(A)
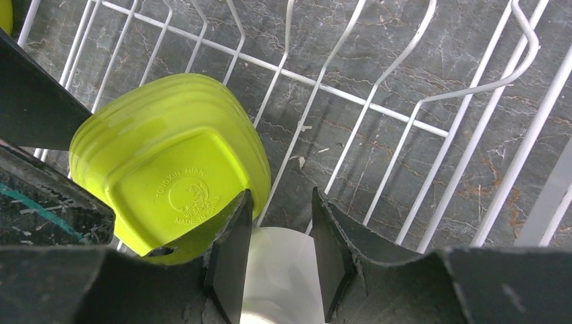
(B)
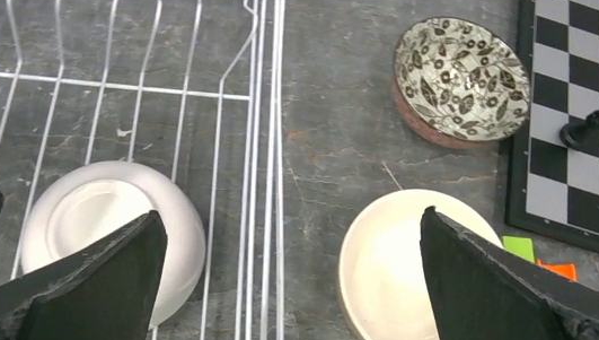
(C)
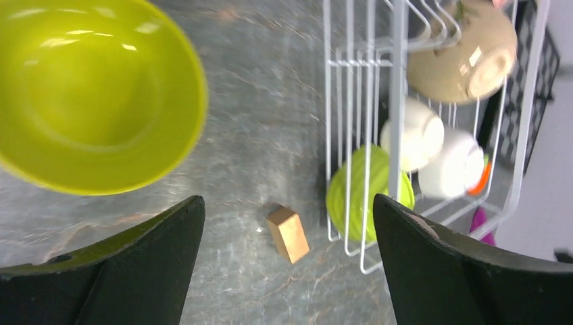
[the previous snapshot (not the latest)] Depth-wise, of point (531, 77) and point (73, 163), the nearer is point (73, 163).
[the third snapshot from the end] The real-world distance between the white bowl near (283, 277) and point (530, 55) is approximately 20.2 centimetres.
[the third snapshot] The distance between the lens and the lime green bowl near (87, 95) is 18.4 centimetres.
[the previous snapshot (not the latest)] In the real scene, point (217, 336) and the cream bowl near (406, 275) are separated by 14.3 centimetres, point to point.
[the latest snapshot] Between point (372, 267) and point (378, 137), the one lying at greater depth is point (372, 267).
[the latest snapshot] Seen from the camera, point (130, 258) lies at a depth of 7.9 centimetres.
